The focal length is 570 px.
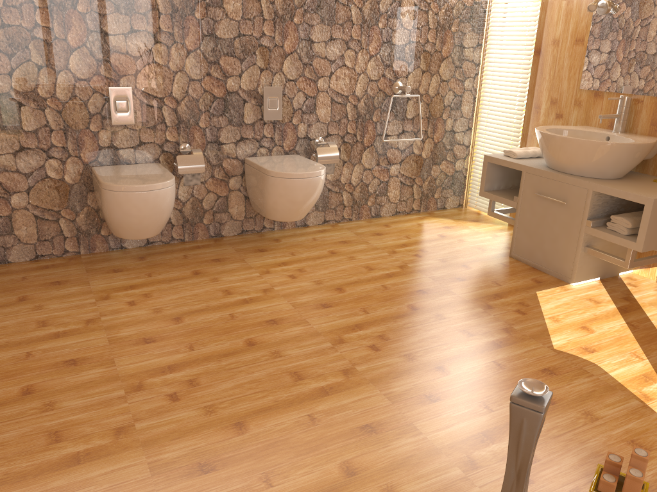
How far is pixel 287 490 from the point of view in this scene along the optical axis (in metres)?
1.61

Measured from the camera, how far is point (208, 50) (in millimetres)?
3211

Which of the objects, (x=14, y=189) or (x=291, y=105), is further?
(x=291, y=105)

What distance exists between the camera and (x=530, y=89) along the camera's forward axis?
3.80m

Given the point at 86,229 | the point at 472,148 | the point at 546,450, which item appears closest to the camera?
the point at 546,450

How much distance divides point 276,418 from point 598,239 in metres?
2.09

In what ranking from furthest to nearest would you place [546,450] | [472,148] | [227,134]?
1. [472,148]
2. [227,134]
3. [546,450]

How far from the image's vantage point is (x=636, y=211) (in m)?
3.14

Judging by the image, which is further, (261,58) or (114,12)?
(261,58)

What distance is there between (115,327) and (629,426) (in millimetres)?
2039

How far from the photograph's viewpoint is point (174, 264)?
317cm

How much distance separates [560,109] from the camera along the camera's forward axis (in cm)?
361

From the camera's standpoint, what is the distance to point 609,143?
9.35ft

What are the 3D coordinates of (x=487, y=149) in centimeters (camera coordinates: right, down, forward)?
(119, -72, 424)

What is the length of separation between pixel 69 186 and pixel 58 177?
7 centimetres

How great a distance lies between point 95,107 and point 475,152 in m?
2.70

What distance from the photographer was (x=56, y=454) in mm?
1713

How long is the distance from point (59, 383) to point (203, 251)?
1424 mm

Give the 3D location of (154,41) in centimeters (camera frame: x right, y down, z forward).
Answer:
(-94, -110, 307)

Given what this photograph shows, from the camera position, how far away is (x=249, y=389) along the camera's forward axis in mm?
2064

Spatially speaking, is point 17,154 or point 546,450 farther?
point 17,154

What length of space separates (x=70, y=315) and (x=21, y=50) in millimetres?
1345

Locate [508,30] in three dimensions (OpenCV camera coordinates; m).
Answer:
(1.23, -1.48, 3.90)
